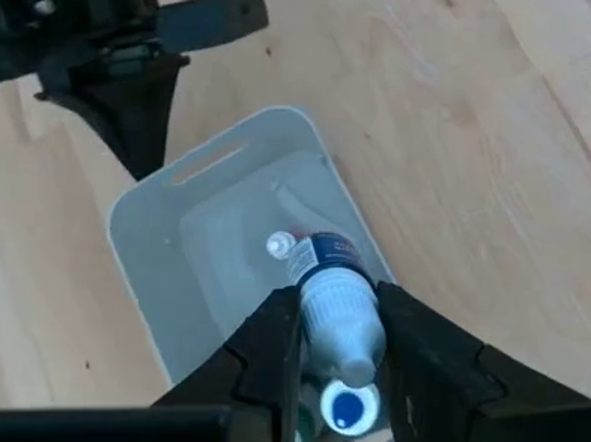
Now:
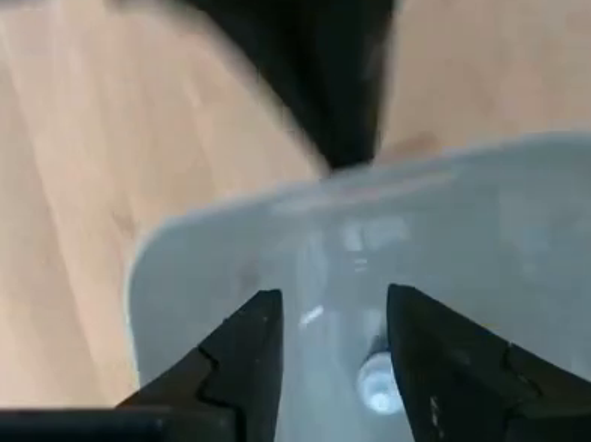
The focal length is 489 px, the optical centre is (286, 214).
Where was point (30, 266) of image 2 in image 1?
[89, 256]
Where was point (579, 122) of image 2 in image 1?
[413, 143]
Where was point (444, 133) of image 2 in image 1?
[345, 153]
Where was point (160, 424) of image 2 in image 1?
on the gripper
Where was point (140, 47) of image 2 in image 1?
hidden
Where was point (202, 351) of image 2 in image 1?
on the gripper
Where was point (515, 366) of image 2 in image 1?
on the gripper
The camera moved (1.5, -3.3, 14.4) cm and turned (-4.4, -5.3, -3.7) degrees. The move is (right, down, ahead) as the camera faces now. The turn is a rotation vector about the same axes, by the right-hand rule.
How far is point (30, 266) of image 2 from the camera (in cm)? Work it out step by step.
Match in image 1: (89, 256)
Lens distortion: small
Corrected for the turn = (89, 256) rotated by (4.4, 5.3, 3.7) degrees = (139, 207)
Shift in x = 139 − 30 = 109 px
Pixels from centre = 139 − 286 = -147 px
Depth = (focal length × move right − pixels from centre × move ahead) ÷ shift = (489 × 1.5 − (-147) × 14.4) ÷ 109 = (733.5 − (-2116.8)) ÷ 109 = 2850.3 ÷ 109 = 26.1 cm
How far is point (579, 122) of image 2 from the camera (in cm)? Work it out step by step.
Match in image 1: (413, 143)
Lens distortion: small
Corrected for the turn = (413, 143) rotated by (4.4, 5.3, 3.7) degrees = (471, 112)
Shift in x = 471 − 579 = -108 px
Pixels from centre = 471 − 286 = 185 px
Depth = (focal length × move right − pixels from centre × move ahead) ÷ shift = (489 × 1.5 − 185 × 14.4) ÷ (-108) = (733.5 − 2664) ÷ (-108) = -1930.5 ÷ (-108) = 17.9 cm
